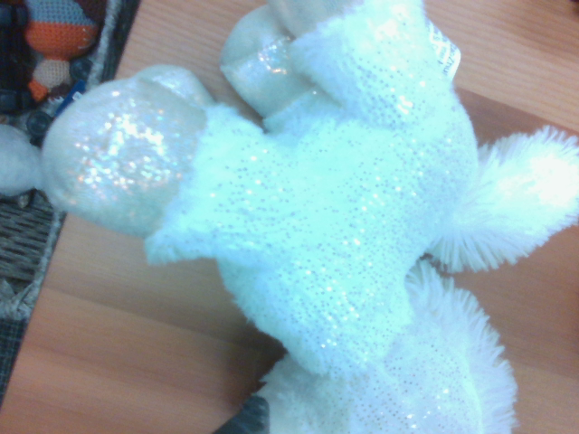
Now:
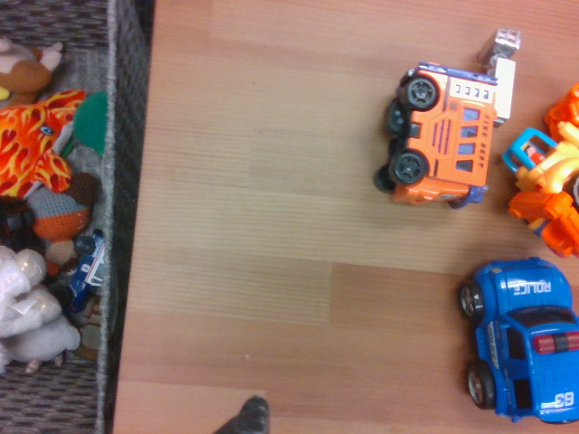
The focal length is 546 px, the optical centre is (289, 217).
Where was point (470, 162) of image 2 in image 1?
out of view
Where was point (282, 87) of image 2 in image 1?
out of view
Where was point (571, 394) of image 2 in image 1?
out of view
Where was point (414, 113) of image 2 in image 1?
out of view
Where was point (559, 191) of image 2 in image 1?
out of view
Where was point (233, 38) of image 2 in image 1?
out of view
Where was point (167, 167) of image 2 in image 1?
out of view
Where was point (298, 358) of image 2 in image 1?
hidden
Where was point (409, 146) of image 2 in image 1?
out of view
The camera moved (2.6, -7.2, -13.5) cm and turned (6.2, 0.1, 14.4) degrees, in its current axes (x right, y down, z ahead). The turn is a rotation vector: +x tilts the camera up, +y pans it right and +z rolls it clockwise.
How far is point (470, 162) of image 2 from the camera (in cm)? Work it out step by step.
Match in image 1: out of view, so can't triangulate
Depth ≈ 32.8 cm
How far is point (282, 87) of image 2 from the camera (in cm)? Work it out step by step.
Match in image 1: out of view, so can't triangulate
Depth ≈ 37.0 cm
